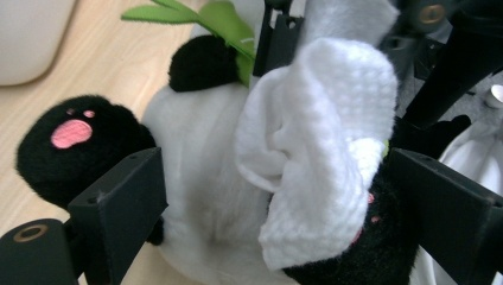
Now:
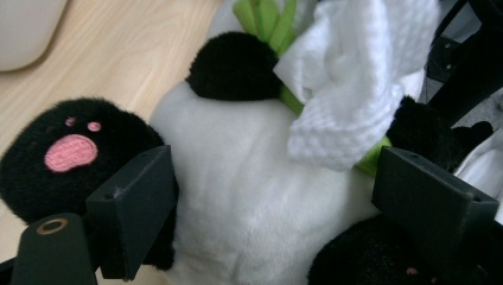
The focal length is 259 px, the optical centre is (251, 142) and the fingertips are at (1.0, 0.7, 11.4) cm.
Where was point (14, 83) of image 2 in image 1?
[22, 96]
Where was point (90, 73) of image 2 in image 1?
[92, 83]
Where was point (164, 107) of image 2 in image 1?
[151, 106]
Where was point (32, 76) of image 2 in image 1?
[38, 89]
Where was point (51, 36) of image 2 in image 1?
[55, 52]
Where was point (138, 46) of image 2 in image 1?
[135, 58]
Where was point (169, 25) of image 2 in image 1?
[163, 37]
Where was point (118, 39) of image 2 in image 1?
[116, 52]
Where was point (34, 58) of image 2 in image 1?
[40, 73]
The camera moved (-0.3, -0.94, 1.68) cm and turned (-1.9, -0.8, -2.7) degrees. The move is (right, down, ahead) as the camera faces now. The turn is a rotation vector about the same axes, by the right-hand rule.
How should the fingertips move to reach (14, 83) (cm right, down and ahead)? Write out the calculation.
In image 1: (22, 96)
Lens distortion: small
Without the rotation = (22, 96) rotated by (1.9, 0.8, 2.7) degrees = (29, 77)
Shift in x = 29 − 14 = 15 px
Pixels from centre = 29 − 251 = -222 px
Depth = (focal length × move right − pixels from centre × move ahead) / shift = (259 × (-0.3) − (-222) × 1.68) / 15 = (-77.7 − (-372.96)) / 15 = 295.26 / 15 = 19.7 cm
Right of the camera ≈ -18.2 cm
Down from the camera ≈ -4.6 cm
From the fingertips = (right, down, depth) − fingertips = (-18.2, -4.6, 19.7) − (1.0, 0.7, 11.4) = (-19.2, -5.3, 8.3) cm
Would the fingertips close on that exact spot? no
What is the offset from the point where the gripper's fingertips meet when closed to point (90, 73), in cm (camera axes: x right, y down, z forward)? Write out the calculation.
In image 1: (92, 83)
Lens distortion: small
Without the rotation = (92, 83) rotated by (1.9, 0.8, 2.7) degrees = (99, 67)
Shift in x = 99 − 90 = 9 px, too small to triangulate
Depth by eye ≈ 21.3 cm
Right of the camera ≈ -13.4 cm
Down from the camera ≈ -5.8 cm
From the fingertips = (right, down, depth) − fingertips = (-13.4, -5.8, 21.3) − (1.0, 0.7, 11.4) = (-14.4, -6.5, 9.9) cm
Would the fingertips close on that exact spot? no
